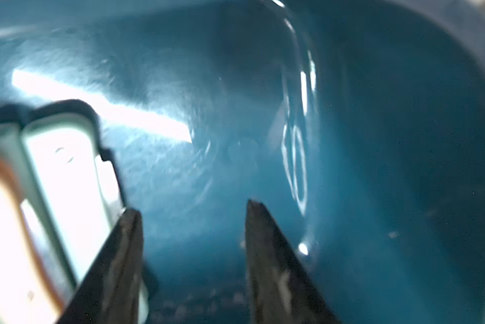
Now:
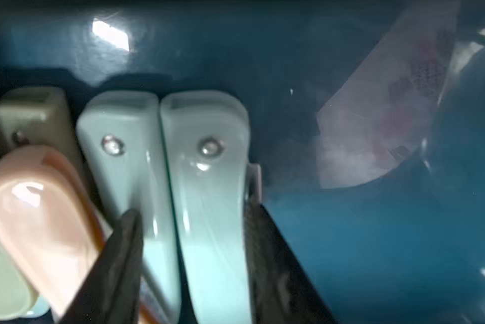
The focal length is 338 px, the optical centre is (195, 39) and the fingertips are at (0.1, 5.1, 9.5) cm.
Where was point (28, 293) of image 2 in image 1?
out of view
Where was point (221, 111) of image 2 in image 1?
[70, 125]
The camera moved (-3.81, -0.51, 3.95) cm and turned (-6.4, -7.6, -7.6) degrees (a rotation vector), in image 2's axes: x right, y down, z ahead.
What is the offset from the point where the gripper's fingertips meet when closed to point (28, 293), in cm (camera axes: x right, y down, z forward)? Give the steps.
Match in image 1: out of view, so can't triangulate
Depth by eye ≈ 9.2 cm
Right of the camera ≈ -4.6 cm
Down from the camera ≈ 6.5 cm
Offset = (right, down, depth) − fingertips = (-4.6, 6.5, 9.2) − (0.1, 5.1, 9.5) = (-4.7, 1.4, -0.3) cm
Would closing now pinch that exact spot? maybe
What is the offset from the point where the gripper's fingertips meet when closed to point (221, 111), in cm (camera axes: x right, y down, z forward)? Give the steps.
Match in image 1: (70, 125)
Lens distortion: small
With the camera's turn undone = (70, 125) rotated by (6.4, 7.6, 7.6) degrees = (113, 70)
Disparity in x = 113 − 221 = -108 px
Pixels from centre = 113 − 195 = -82 px
Depth = (focal length × move right − pixels from centre × move ahead) / disparity = (338 × (-3.81) − (-82) × 3.95) / (-108) = (-1287.78 − (-323.9)) / (-108) = -963.88 / (-108) = 8.9 cm
Right of the camera = (x − centre x) × depth / focal length = (221 − 195) × 8.9 / 338 = 0.7 cm
Down from the camera = (y − centre y) × depth / focal length = (111 − 39) × 8.9 / 338 = 1.9 cm
Offset = (right, down, depth) − fingertips = (0.7, 1.9, 8.9) − (0.1, 5.1, 9.5) = (0.6, -3.2, -0.6) cm
Would closing now pinch that exact spot? no
